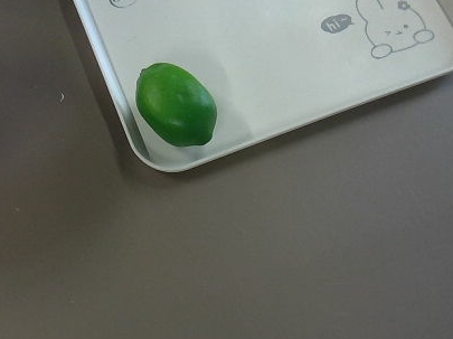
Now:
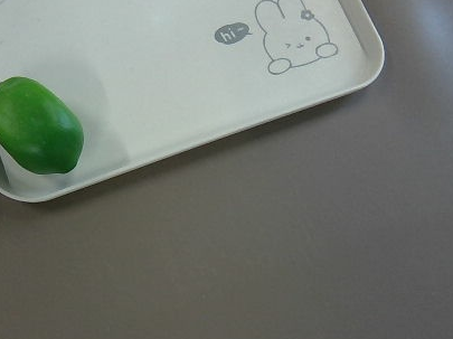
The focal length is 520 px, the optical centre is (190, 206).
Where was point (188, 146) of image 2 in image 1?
[305, 121]
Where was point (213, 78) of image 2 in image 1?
[322, 63]
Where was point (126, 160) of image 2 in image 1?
[250, 135]
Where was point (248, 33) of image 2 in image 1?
[351, 22]
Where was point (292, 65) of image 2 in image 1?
[393, 50]
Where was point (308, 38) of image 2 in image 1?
[405, 26]
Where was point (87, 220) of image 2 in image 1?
[218, 188]
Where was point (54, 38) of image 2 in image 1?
[180, 32]
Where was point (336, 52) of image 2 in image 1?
[432, 37]
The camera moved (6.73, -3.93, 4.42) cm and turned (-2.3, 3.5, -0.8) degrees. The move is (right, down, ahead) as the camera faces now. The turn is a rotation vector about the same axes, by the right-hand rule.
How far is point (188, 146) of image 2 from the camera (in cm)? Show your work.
Match in image 1: (305, 121)
Lens distortion: small
With the camera's turn undone = (305, 121) rotated by (2.3, -3.5, 0.8) degrees = (274, 102)
Disparity in x = 274 − 188 = 86 px
Pixels from centre = 274 − 190 = 84 px
Depth = (focal length × move right − pixels from centre × move ahead) ÷ disparity = (520 × 6.73 − 84 × 4.42) ÷ 86 = (3499.6 − 371.28) ÷ 86 = 3128.32 ÷ 86 = 36.4 cm
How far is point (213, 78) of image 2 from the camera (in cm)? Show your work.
Match in image 1: (322, 63)
Lens distortion: small
With the camera's turn undone = (322, 63) rotated by (2.3, -3.5, 0.8) degrees = (292, 44)
Disparity in x = 292 − 213 = 79 px
Pixels from centre = 292 − 190 = 102 px
Depth = (focal length × move right − pixels from centre × move ahead) ÷ disparity = (520 × 6.73 − 102 × 4.42) ÷ 79 = (3499.6 − 450.84) ÷ 79 = 3048.76 ÷ 79 = 38.6 cm
